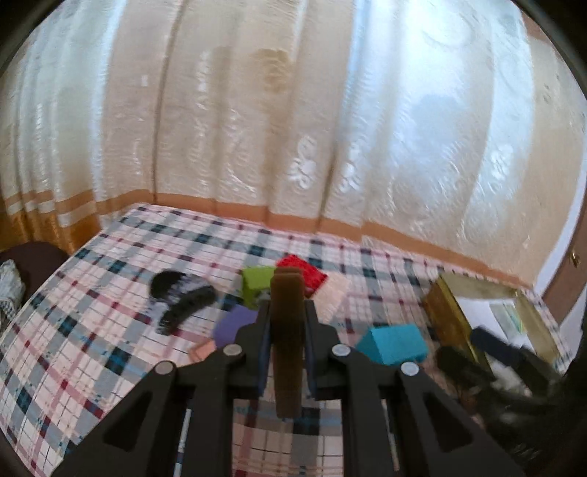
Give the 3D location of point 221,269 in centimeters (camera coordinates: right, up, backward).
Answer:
(-8.2, -2.3, -27.1)

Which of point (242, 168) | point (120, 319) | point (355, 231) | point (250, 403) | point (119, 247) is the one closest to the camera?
point (250, 403)

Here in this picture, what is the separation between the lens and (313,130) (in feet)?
0.934

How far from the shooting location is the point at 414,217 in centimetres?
35.8

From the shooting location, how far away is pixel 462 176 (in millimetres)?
280

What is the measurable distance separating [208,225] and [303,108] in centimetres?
23.6

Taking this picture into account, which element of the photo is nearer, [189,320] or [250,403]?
[250,403]

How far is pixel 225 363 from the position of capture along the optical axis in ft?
0.230

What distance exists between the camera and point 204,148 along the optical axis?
322mm

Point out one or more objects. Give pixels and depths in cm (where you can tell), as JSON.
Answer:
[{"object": "purple block", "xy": [235, 327]}, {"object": "green cube", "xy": [257, 281], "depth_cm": 22.1}, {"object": "blue brick", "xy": [394, 343], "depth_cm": 17.4}, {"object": "red brick", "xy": [305, 273]}, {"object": "flat dark brown block", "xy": [288, 341], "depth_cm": 10.5}, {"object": "black brush", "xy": [183, 297], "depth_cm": 18.8}]

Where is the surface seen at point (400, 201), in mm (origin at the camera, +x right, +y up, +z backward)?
(201, 87, -354)

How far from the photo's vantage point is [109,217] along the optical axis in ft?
1.190

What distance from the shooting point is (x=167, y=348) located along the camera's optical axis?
165 mm

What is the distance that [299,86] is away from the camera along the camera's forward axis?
0.819 ft

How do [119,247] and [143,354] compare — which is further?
[119,247]

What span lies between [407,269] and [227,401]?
1.203ft

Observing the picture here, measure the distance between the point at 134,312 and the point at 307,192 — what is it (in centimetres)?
29.4

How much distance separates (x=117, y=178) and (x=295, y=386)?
45.7 cm
